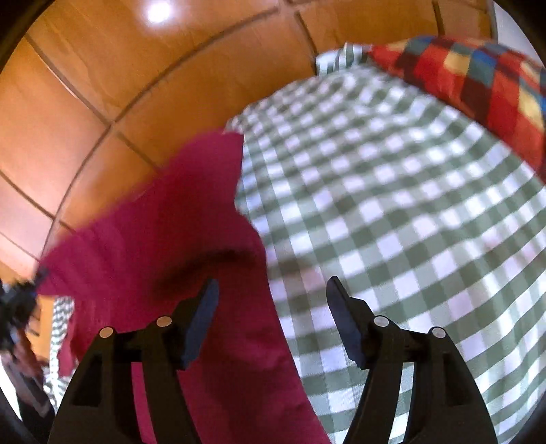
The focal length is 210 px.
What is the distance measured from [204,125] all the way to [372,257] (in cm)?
37.3

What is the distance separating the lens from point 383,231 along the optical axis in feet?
0.418

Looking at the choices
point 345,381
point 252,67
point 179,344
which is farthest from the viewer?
point 252,67

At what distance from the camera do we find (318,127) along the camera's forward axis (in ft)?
0.672

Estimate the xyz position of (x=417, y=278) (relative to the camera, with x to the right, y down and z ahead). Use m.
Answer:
(0.086, 0.029, 0.104)

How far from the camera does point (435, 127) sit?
139 millimetres

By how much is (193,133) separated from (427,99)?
0.387 m

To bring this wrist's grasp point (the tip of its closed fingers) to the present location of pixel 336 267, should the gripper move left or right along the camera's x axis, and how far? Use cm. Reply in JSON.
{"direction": "right", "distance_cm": 4.0}

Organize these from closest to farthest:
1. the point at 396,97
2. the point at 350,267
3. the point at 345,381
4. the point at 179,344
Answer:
the point at 179,344, the point at 345,381, the point at 350,267, the point at 396,97

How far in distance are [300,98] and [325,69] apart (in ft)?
0.441

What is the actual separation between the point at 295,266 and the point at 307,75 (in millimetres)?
361

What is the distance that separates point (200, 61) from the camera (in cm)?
25.6

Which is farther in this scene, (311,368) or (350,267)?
(350,267)

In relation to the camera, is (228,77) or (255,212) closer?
(255,212)

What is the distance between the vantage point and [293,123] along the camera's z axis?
22.6cm

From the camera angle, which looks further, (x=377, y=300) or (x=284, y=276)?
(x=284, y=276)

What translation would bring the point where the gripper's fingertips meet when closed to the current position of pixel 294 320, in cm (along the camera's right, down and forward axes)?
(1.2, 2.3, 0.0)

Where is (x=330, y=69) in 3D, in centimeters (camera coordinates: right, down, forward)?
(10.0, -28.6, 29.0)

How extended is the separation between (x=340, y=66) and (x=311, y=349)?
0.402 meters

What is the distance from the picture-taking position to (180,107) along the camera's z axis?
0.312 m

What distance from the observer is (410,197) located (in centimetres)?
13.1

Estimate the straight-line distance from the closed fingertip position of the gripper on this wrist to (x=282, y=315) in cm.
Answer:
2.3

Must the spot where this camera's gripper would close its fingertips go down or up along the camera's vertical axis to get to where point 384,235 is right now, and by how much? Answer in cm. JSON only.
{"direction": "up", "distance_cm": 3.2}

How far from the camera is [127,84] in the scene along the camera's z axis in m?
0.237

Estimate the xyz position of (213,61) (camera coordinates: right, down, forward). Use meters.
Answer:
(-0.104, -0.283, 0.263)

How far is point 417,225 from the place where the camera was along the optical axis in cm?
11.6

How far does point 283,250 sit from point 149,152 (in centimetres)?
37.7
